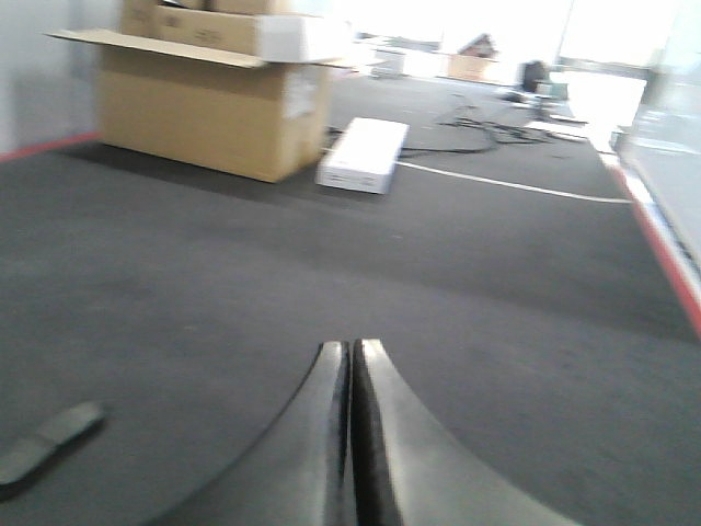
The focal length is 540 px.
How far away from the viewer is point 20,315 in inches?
24.21

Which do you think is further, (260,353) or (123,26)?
(123,26)

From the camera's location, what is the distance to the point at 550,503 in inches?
17.78

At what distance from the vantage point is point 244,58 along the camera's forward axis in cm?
101.0

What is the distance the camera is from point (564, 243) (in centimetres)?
99.9

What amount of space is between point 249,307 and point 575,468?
1.310 feet

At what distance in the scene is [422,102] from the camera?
245.3cm

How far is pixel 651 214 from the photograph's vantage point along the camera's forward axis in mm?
1210

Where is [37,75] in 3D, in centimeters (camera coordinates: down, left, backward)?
(-37.0, 67.7, -119.1)

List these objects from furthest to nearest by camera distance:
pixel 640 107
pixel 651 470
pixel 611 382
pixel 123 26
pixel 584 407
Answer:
pixel 640 107, pixel 123 26, pixel 611 382, pixel 584 407, pixel 651 470

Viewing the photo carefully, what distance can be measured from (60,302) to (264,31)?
1.901 ft

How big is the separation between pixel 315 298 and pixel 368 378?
0.617 meters

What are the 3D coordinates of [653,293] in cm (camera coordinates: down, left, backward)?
(7.5, -47.2, -84.8)

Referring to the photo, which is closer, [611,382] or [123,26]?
[611,382]

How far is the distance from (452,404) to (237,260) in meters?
0.389

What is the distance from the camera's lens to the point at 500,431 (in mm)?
526

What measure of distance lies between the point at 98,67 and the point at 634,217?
1201 millimetres

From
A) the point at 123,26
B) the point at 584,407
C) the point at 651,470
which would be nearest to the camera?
the point at 651,470

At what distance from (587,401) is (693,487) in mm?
121

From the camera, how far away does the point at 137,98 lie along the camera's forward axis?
117.2 cm

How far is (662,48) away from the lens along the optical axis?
163.7cm

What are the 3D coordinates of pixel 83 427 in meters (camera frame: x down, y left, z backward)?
(0.154, 0.222, -0.458)

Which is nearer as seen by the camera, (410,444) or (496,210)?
(410,444)
